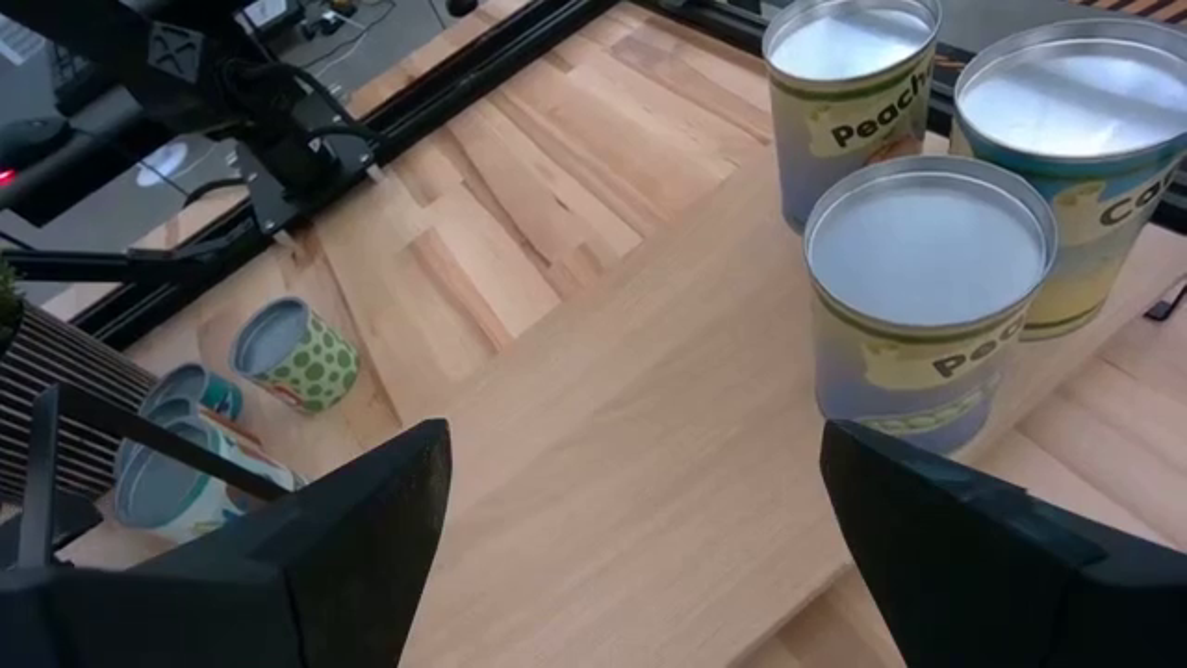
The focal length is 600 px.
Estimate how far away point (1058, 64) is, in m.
0.202
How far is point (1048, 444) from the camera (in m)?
0.265
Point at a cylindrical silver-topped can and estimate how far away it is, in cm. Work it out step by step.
Location: (846, 47)
Edges: (774, 116), (926, 116)
Span in pixels = 926 - 774 = 152 px
Actual span ≈ 6.3 cm
Depth = focal length * actual span / span in pixels = 600 * 6.3 / 152 = 24.9 cm
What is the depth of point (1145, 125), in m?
0.179
